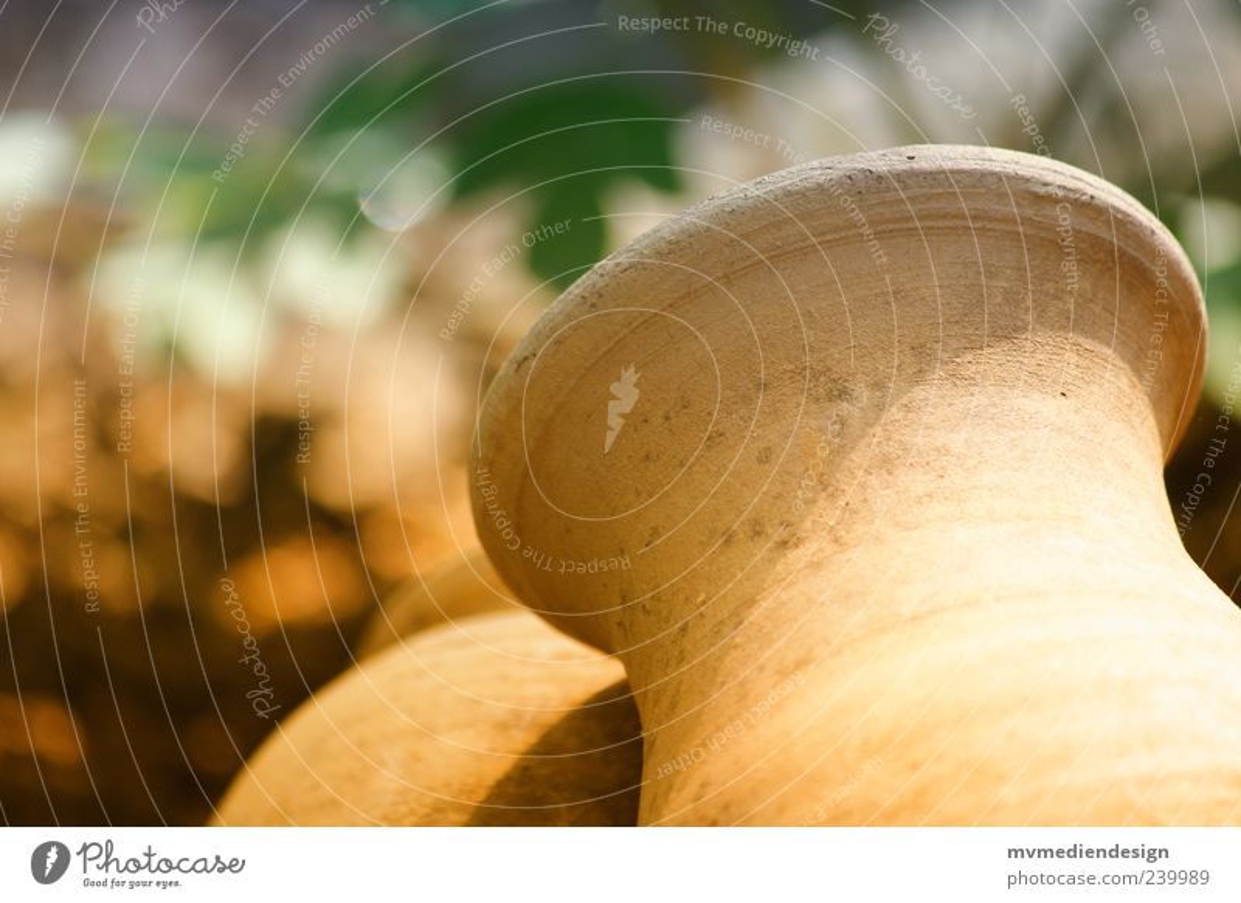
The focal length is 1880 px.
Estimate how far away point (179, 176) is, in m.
0.669
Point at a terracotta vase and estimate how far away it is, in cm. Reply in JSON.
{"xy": [456, 737], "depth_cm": 54.8}
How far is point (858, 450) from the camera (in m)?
0.445
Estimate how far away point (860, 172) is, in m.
0.456
